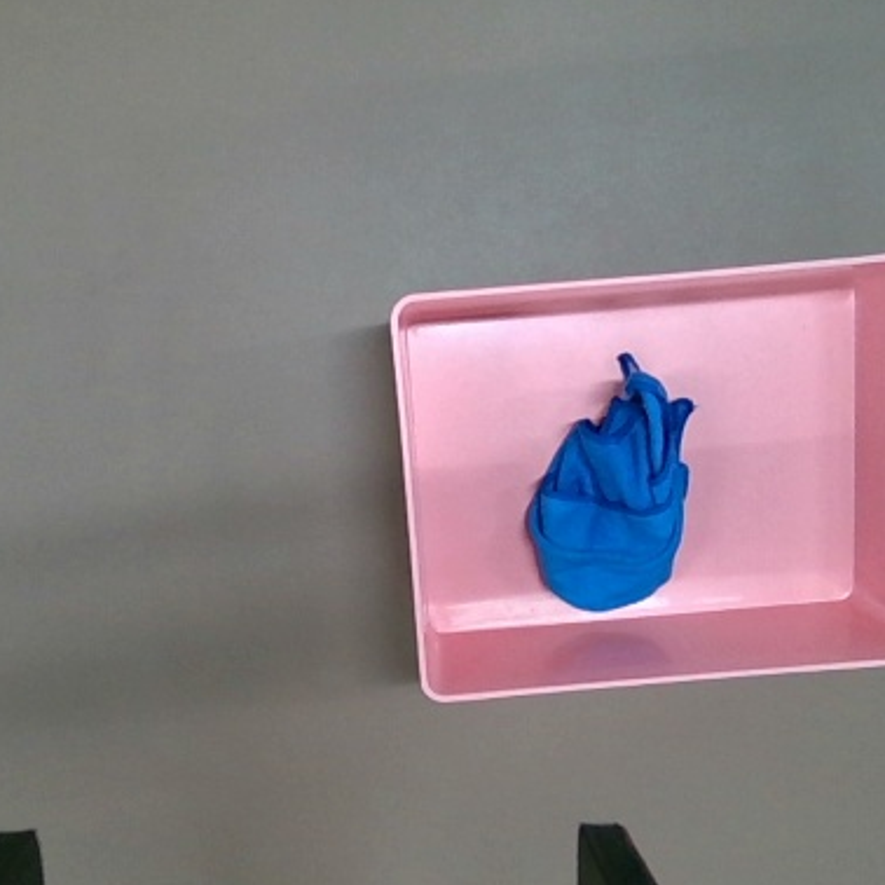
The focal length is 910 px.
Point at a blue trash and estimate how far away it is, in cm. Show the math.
Position in the image: (607, 509)
Endpoints: (566, 601), (674, 401)
Size in pixels = sqrt((674 - 566)**2 + (601 - 401)**2) = 227 px
Physical size ~ 15.1 cm
Distance = focal length * physical size / size in pixels = 910 * 15.1 / 227 = 60.5 cm
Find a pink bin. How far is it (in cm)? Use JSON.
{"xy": [820, 368], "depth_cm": 60.1}
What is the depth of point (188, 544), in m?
0.630
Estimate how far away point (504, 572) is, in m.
0.632
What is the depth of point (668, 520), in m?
0.593
